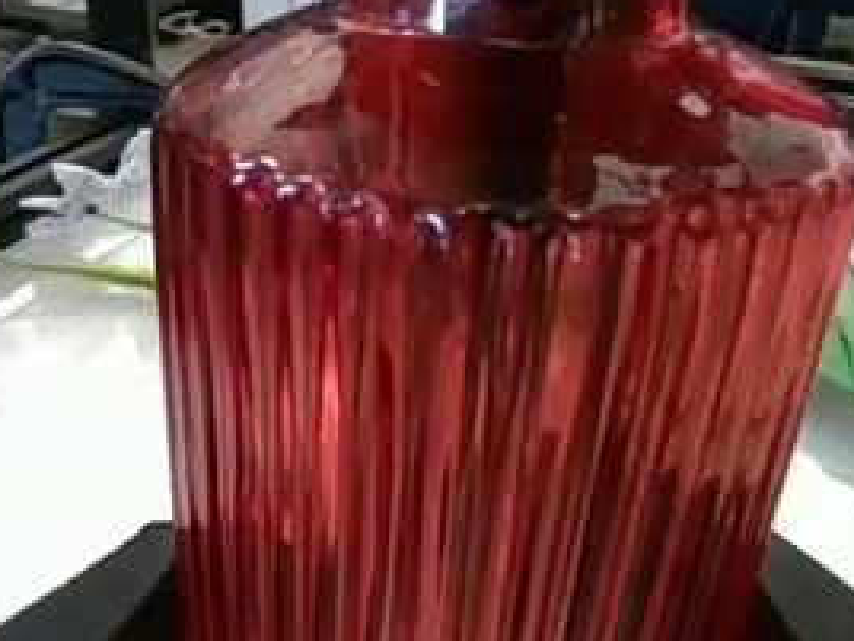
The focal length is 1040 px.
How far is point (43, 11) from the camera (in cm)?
381.5
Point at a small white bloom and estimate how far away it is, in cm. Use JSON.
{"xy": [81, 192], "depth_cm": 32.0}
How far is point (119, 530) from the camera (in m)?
0.21
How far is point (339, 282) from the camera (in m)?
0.06
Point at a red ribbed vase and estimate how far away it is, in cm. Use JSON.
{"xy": [489, 412], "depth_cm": 6.6}
